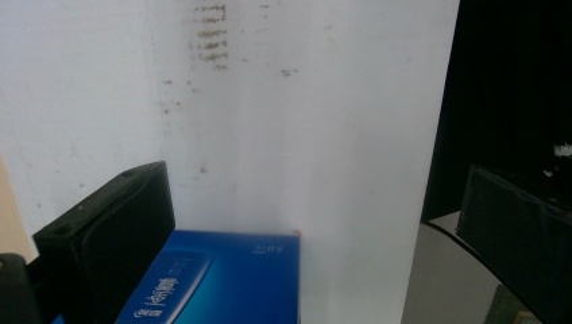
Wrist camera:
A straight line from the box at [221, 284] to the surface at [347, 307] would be 202 mm long.
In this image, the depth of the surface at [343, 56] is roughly 294 mm.
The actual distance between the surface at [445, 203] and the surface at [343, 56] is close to 295 mm.
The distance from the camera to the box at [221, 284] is 280 mm.
